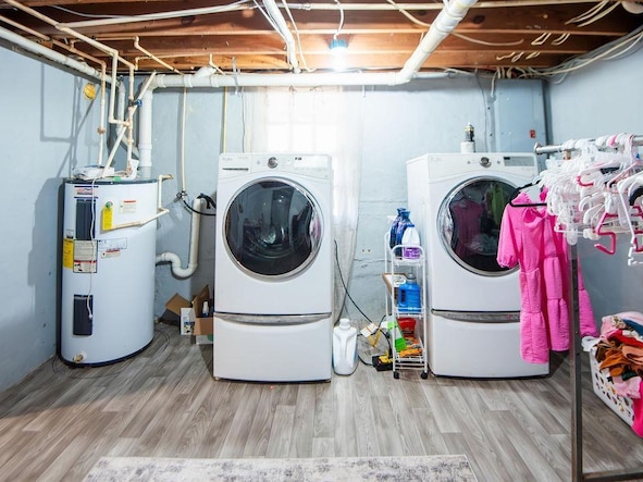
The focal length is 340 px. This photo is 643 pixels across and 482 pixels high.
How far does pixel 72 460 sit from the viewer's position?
157 centimetres

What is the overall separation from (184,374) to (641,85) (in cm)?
339

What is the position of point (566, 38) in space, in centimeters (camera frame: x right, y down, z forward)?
(168, -139, 230)

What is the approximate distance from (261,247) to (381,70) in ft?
6.28

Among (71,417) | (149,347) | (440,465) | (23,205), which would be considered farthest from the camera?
(149,347)

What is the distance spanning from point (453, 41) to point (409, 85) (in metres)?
0.63

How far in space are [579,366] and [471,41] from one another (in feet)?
6.99

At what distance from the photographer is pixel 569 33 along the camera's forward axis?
81.7 inches

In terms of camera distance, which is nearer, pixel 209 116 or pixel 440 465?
pixel 440 465

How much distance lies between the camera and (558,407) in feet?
6.10

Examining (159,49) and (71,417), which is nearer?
(71,417)

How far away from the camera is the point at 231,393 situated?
82.8 inches

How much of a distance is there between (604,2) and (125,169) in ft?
11.1

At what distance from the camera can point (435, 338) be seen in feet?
7.13

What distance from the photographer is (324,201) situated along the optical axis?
2174mm

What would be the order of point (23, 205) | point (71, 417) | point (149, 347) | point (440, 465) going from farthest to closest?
point (149, 347)
point (23, 205)
point (71, 417)
point (440, 465)

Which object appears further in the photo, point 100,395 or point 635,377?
point 100,395

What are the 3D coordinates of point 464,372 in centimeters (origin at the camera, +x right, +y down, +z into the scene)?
(90, 83, 215)

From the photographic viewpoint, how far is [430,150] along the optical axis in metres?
2.99

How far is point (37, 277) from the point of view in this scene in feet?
7.68

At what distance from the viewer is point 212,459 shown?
1.57 meters

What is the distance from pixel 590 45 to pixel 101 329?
3921 mm

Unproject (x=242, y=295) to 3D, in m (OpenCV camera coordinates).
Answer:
(-0.49, 0.34, 2.15)
